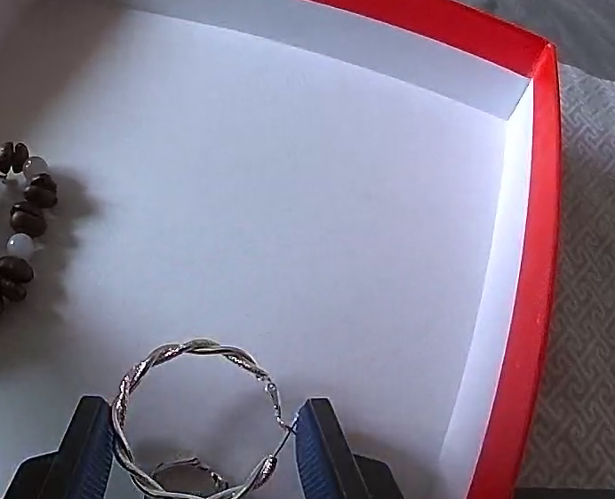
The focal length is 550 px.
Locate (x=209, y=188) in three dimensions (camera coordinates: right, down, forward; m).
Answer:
(-0.028, -0.018, 0.157)

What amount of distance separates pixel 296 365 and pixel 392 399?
0.026 m

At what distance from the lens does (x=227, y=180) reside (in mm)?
159

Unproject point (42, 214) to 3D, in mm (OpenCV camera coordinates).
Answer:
(-74, -11, 142)

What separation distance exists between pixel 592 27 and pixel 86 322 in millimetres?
291

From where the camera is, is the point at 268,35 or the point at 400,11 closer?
the point at 400,11

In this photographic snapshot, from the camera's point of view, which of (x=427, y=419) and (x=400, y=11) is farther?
(x=400, y=11)

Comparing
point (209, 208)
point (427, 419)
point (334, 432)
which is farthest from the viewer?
point (209, 208)

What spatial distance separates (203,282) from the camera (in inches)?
5.56

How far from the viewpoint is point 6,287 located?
12.8 centimetres

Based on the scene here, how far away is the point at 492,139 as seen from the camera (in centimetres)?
17.9

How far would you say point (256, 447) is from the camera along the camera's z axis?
12.2cm

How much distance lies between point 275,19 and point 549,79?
94 mm

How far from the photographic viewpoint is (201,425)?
122 mm

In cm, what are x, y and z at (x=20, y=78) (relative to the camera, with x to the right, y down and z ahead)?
(-10.0, -6.3, 17.1)

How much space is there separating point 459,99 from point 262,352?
11.3 centimetres

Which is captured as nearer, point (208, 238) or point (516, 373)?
point (516, 373)

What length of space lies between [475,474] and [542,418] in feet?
0.127

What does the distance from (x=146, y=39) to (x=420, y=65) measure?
9.9 cm

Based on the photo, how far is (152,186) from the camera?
15.4 cm

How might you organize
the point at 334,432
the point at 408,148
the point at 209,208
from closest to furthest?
the point at 334,432
the point at 209,208
the point at 408,148

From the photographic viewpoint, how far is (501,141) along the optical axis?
17.9 centimetres

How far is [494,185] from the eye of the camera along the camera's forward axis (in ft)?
0.560
